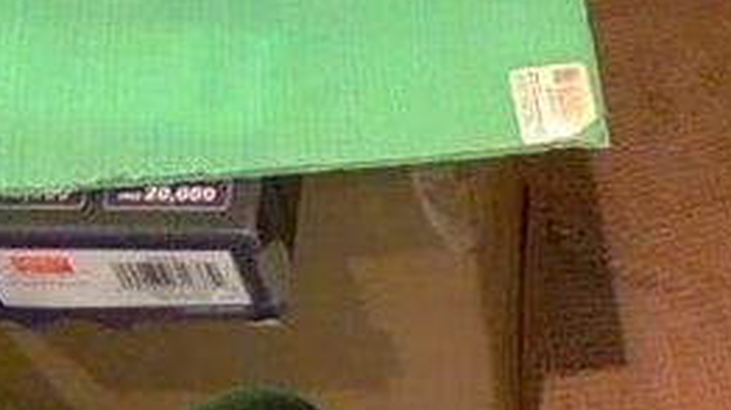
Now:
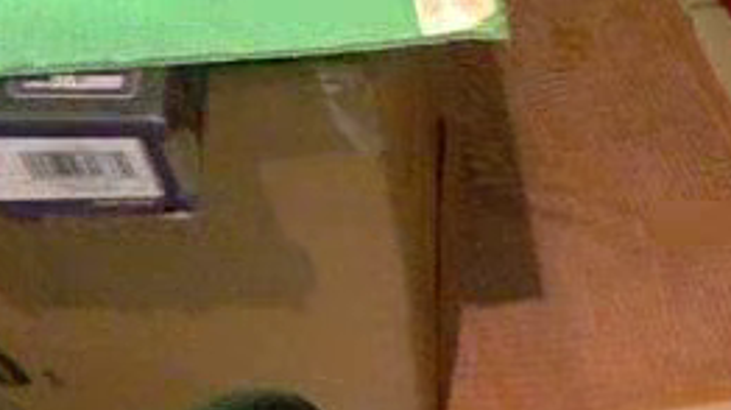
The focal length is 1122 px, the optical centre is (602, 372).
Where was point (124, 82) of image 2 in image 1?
[217, 194]
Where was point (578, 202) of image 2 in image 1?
[663, 268]
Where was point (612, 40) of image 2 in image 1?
[698, 103]
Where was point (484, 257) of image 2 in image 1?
[566, 325]
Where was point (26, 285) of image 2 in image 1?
[115, 368]
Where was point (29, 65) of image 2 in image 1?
[123, 177]
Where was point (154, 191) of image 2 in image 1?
[245, 298]
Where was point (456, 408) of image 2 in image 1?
out of view
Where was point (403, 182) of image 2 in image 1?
[491, 271]
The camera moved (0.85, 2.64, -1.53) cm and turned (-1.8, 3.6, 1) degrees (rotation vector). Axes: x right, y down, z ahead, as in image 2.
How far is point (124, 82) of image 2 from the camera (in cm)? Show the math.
Match in image 1: (217, 194)
Lens distortion: small
With the camera's turn undone = (217, 194) rotated by (1.8, -3.6, -1) degrees = (130, 160)
Parallax in y = 160 - 82 = 78 px
Pixels from centre = 160 - 372 = -212 px
Depth = (focal length × move down - pixels from centre × move ahead) / parallax = (1122 × 2.64 - (-212) × (-1.53)) / 78 = (2962.08 - 324.36) / 78 = 2637.72 / 78 = 33.8 cm
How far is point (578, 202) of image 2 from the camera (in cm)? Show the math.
Match in image 1: (663, 268)
Lens distortion: small
With the camera's turn undone = (663, 268) rotated by (1.8, -3.6, -1) degrees = (590, 232)
Parallax in y = 232 - 202 = 30 px
Pixels from centre = 232 - 372 = -140 px
Depth = (focal length × move down - pixels from centre × move ahead) / parallax = (1122 × 2.64 - (-140) × (-1.53)) / 30 = (2962.08 - 214.2) / 30 = 2747.88 / 30 = 91.6 cm
